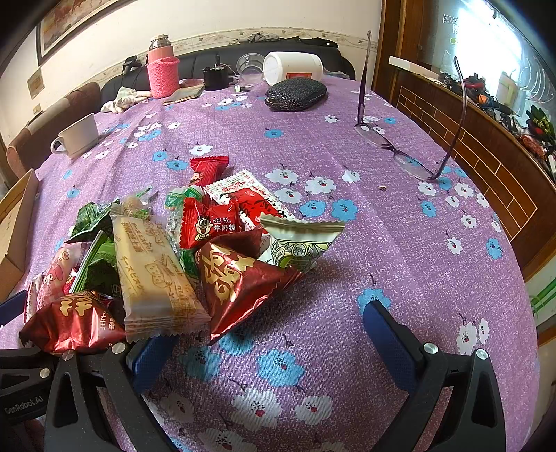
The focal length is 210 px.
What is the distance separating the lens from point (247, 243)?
0.385 ft

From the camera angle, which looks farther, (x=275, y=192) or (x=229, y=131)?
(x=229, y=131)

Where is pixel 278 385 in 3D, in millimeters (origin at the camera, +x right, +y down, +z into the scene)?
(2, 72, 88)

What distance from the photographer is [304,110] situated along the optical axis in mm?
275

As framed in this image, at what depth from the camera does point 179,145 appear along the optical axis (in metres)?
0.222

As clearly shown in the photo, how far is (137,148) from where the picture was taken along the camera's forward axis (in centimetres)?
22.4

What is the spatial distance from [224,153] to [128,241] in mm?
143

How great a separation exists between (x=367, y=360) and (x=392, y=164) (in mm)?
203

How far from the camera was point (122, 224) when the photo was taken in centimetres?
10.7

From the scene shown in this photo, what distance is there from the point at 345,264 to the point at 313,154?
126 mm

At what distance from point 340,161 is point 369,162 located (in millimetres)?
34

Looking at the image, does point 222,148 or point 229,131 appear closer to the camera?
point 222,148

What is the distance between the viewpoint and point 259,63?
36.6cm

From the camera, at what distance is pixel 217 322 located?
9.2 cm

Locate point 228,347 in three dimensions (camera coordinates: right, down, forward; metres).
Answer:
(-0.024, 0.056, 0.100)

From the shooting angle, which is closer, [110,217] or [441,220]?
[110,217]

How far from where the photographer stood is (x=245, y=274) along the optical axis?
9.3 cm

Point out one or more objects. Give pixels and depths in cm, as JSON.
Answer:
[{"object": "dark red foil packet", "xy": [236, 278], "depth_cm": 9.3}, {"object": "beige biscuit pack", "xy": [152, 271], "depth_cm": 9.3}, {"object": "black case", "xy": [295, 93], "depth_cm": 25.8}]
